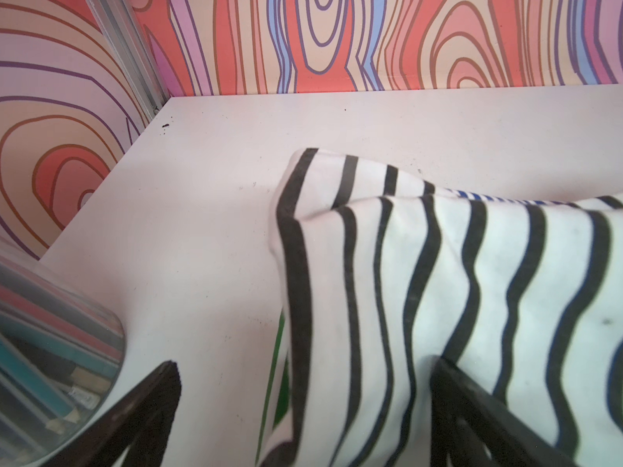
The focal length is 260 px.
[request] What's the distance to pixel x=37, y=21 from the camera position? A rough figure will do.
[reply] 0.26 m
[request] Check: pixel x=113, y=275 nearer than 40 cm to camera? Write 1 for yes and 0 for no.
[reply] 1
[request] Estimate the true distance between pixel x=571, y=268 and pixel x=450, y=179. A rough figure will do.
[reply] 0.18 m
